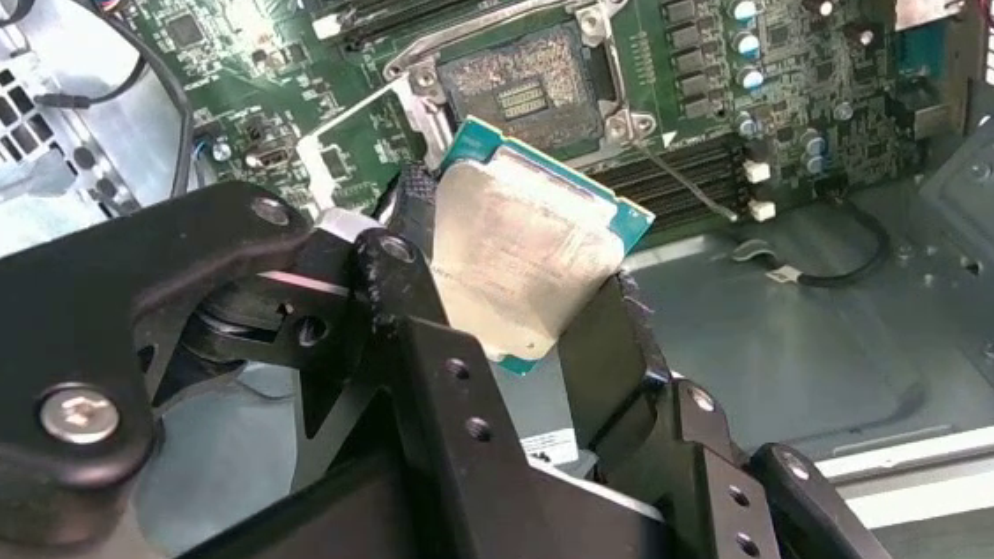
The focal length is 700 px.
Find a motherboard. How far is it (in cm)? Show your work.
Position in the image: (728, 36)
Endpoints: (168, 58), (942, 58)
Size in the image = 942 - 168 = 774 px
Actual size ≈ 31.1 cm
Distance = focal length * actual size / size in the image = 700 * 31.1 / 774 = 28.1 cm
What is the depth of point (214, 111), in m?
0.30
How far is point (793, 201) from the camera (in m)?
0.32
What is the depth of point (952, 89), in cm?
26.8
